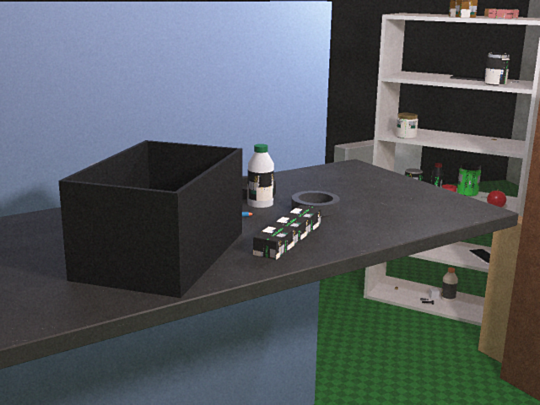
depth of the bottle at (261, 178): 1.44 m
depth of the surface at (486, 73): 2.59 m
depth of the surface at (186, 132): 1.73 m
depth of the box at (286, 232): 1.21 m
depth of the surface at (525, 252): 2.27 m
depth of the surface at (12, 310): 0.99 m
camera range to the surface at (294, 218): 1.28 m
estimated depth of the surface at (150, 249): 1.02 m
